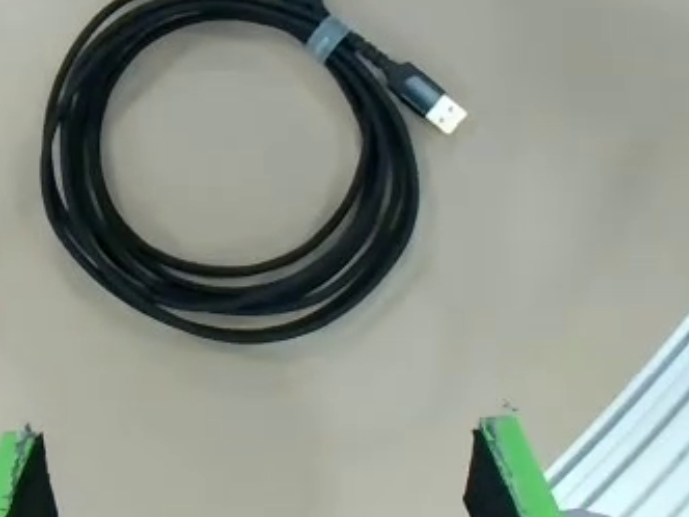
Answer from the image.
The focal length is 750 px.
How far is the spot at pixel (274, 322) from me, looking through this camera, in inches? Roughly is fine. Roughly 12 inches
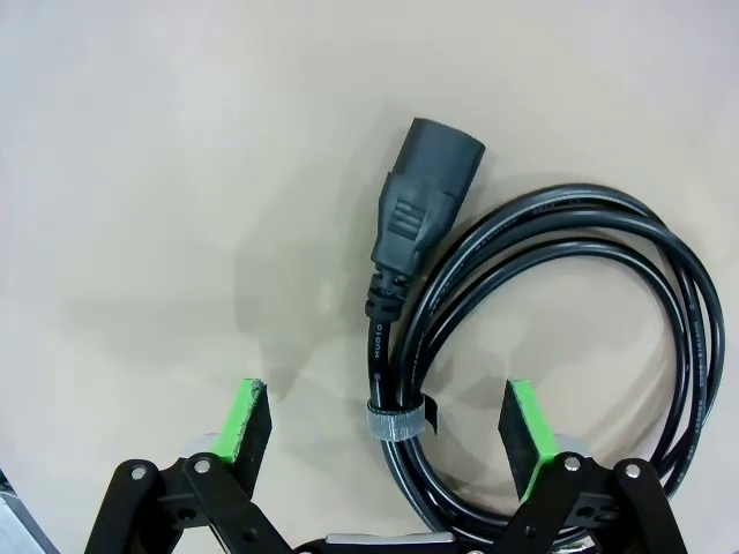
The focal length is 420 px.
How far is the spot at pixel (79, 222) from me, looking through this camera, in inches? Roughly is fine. Roughly 6 inches
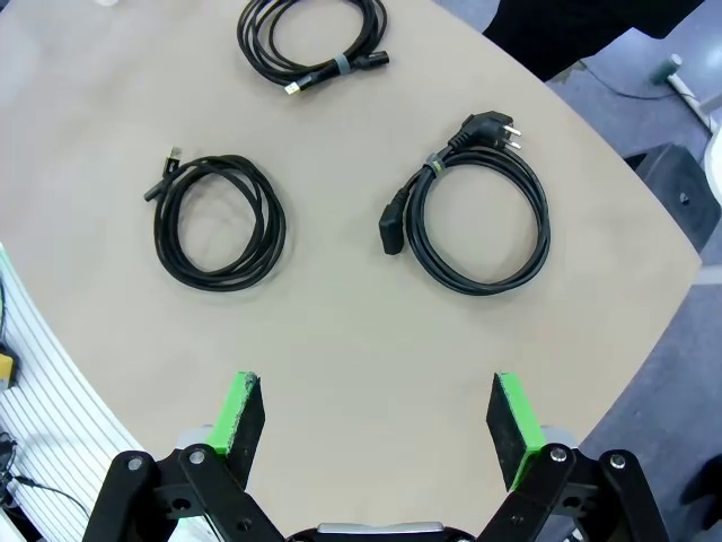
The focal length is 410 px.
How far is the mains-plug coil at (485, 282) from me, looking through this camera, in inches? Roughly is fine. Roughly 15 inches
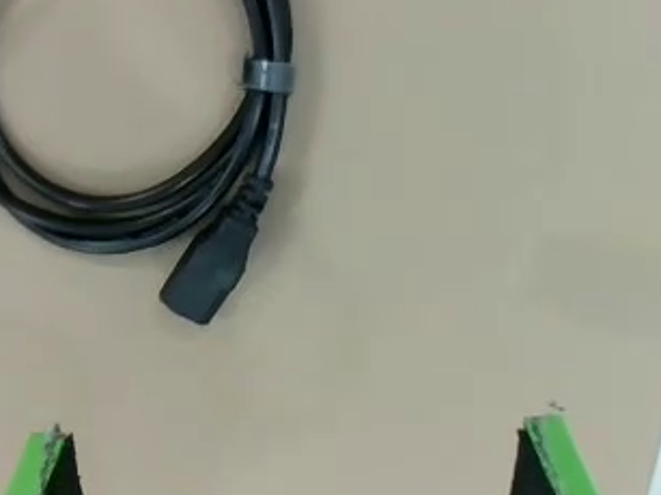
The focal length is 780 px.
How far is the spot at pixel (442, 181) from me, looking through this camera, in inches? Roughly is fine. Roughly 12 inches
